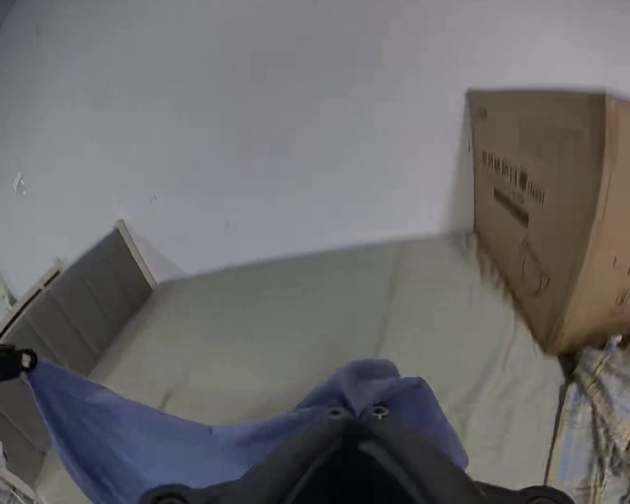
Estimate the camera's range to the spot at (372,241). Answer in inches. Roughly 39.0 inches.
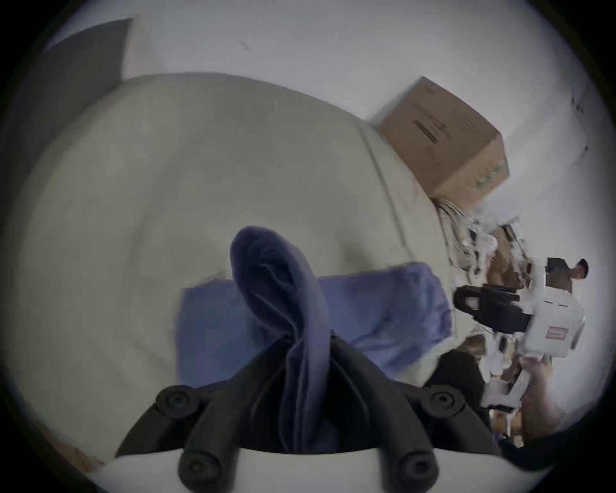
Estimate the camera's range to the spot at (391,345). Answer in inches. Roughly 9.2 inches.
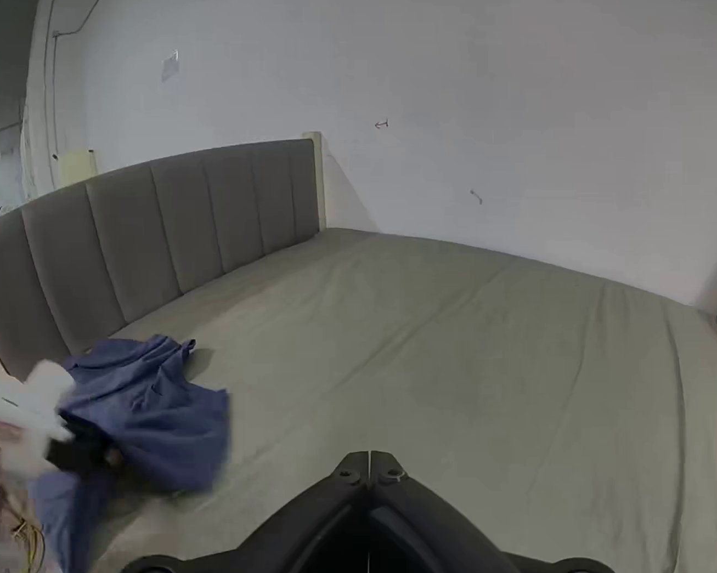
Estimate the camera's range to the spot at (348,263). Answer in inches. Roughly 33.9 inches.
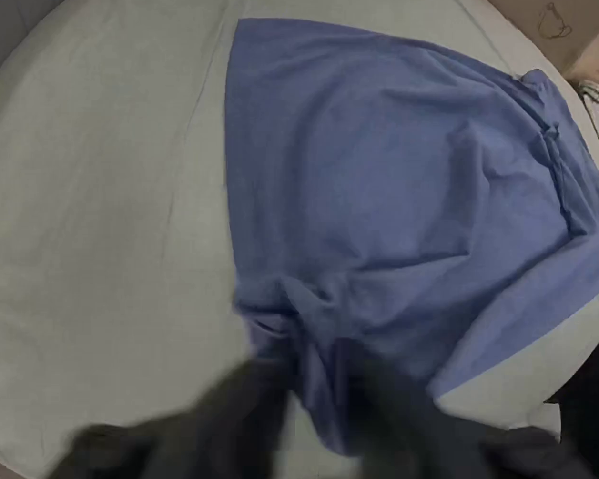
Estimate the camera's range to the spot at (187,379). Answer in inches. Roughly 5.9 inches.
